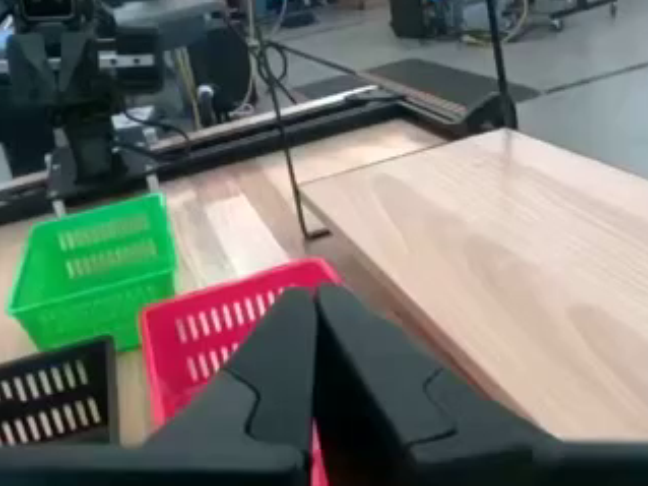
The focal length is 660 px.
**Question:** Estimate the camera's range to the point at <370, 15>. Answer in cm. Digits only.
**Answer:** 454.1

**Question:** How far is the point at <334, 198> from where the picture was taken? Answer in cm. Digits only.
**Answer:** 50.1

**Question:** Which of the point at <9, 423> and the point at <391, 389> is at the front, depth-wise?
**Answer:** point at <391, 389>

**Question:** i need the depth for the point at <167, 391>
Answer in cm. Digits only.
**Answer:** 33.4

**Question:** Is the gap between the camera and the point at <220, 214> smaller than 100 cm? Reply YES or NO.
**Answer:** YES

